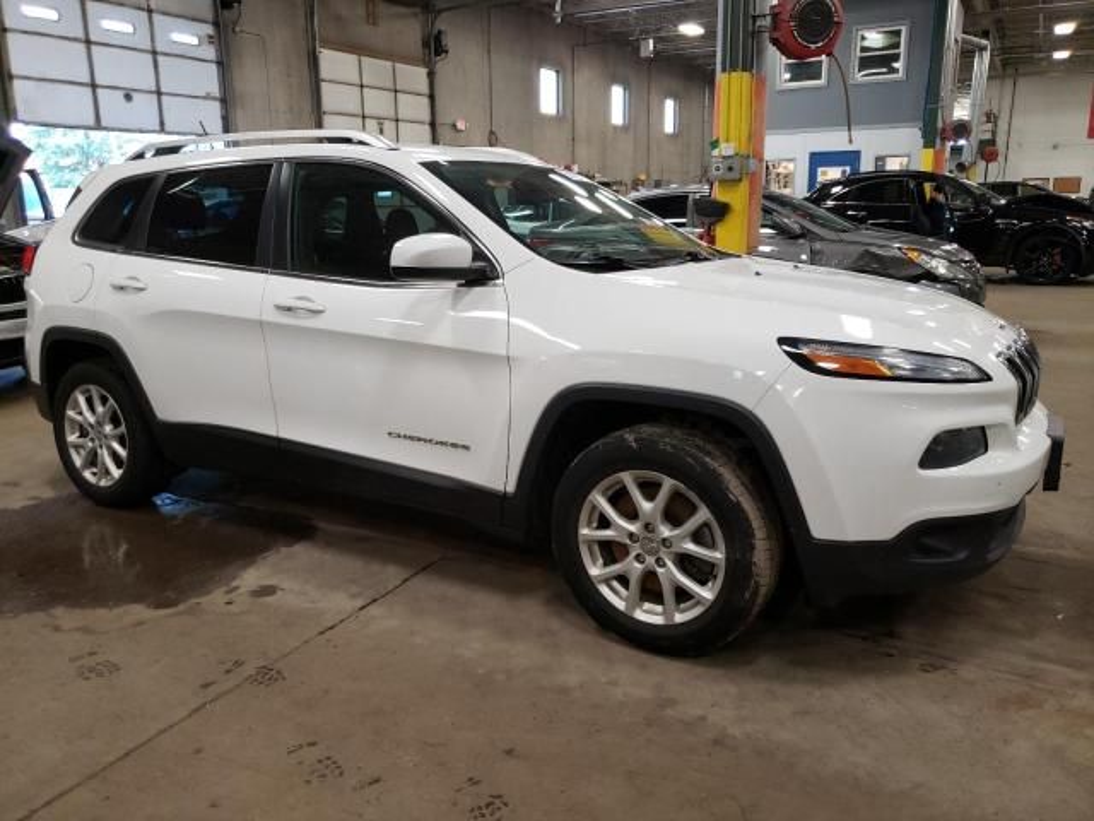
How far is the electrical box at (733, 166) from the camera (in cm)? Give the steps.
Opposite edges: (710, 167), (750, 167)
Real span ≈ 28.7 cm
Span in the image = 750 − 710 = 40 px
Focal length ≈ 880 px
Distance = focal length × real span ÷ span in the image = 880 × 28.7 ÷ 40 = 631.4 cm
